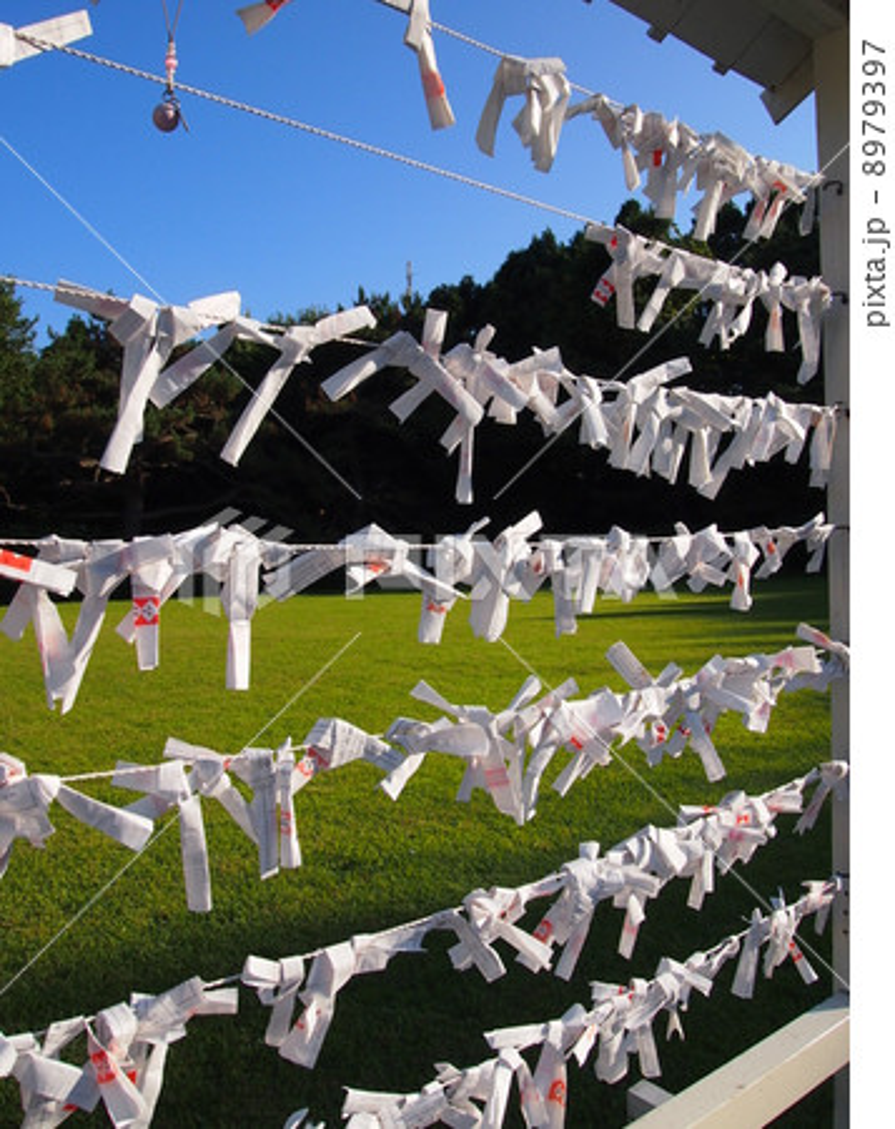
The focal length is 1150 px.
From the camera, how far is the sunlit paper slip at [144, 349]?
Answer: About 24.0 inches.
